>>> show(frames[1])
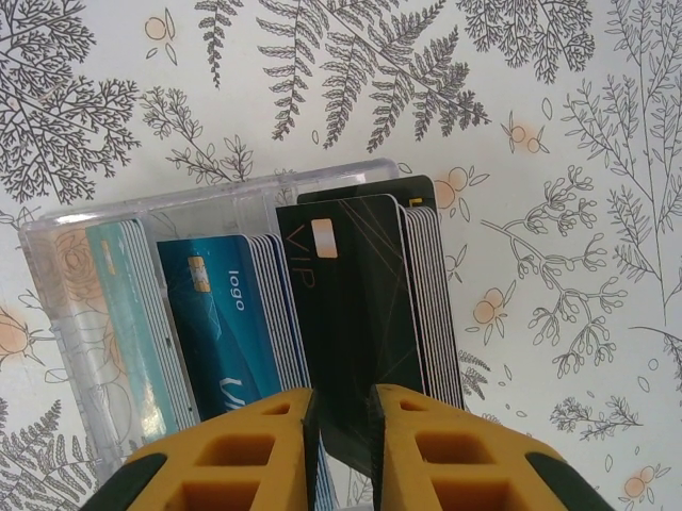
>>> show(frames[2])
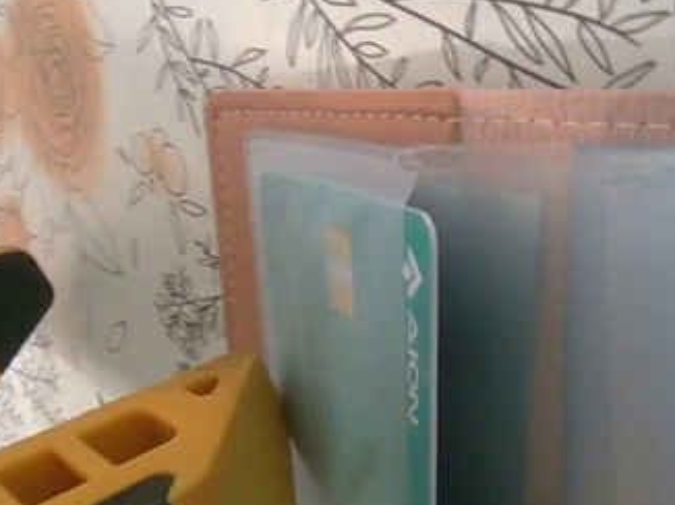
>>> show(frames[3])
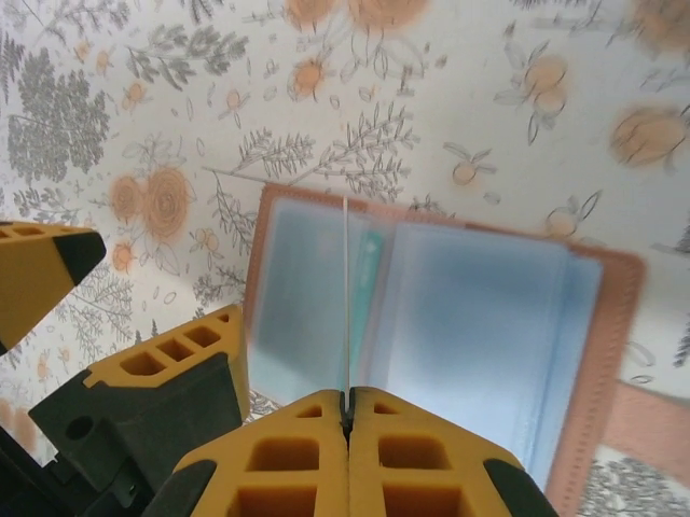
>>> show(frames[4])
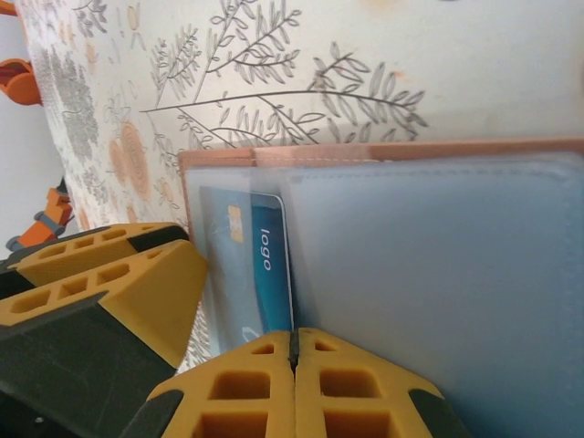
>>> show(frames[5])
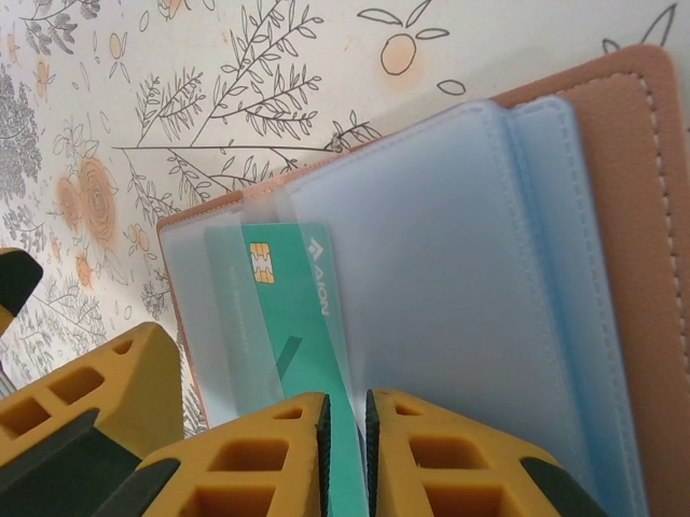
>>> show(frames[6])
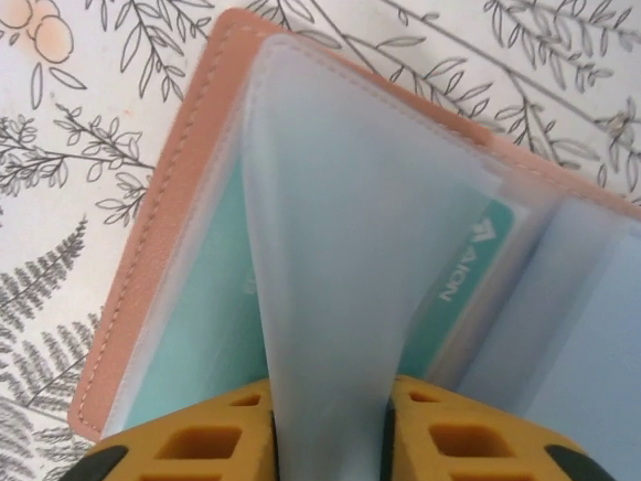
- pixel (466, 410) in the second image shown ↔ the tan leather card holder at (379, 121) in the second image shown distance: 4 cm
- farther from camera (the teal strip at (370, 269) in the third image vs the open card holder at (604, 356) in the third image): the teal strip
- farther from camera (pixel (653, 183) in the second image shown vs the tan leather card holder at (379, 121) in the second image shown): the tan leather card holder at (379, 121) in the second image shown
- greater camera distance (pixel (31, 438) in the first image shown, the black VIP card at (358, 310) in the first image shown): pixel (31, 438) in the first image shown
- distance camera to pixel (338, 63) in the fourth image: 7 cm
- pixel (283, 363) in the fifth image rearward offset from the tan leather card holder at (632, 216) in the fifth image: 5 cm
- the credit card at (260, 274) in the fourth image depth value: 10 cm
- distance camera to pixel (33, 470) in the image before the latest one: 8 cm
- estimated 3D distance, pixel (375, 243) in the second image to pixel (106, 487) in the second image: 4 cm
